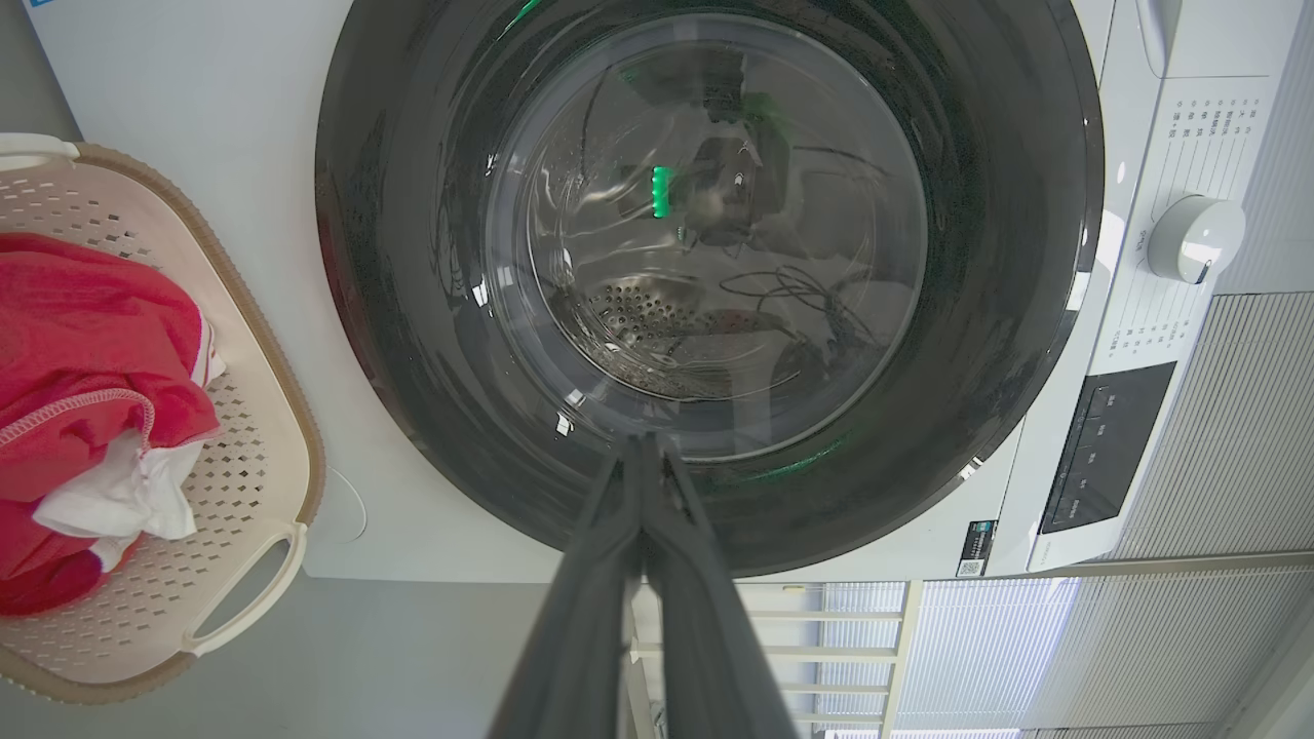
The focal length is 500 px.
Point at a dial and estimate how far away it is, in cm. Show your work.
Location: (1197, 237)
Endpoints: (1185, 282), (1205, 196)
Apparent size = sqrt((1205 - 1185)**2 + (282 - 196)**2) = 88 px
Real size ~ 5.0 cm
Distance = focal length * real size / apparent size = 500 * 5.0 / 88 = 28.4 cm
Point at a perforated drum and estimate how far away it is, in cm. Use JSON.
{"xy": [657, 317], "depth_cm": 37.6}
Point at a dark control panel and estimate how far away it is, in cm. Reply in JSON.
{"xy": [1104, 451], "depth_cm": 36.2}
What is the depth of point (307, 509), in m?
0.371
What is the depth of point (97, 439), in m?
0.233
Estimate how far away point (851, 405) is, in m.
0.348
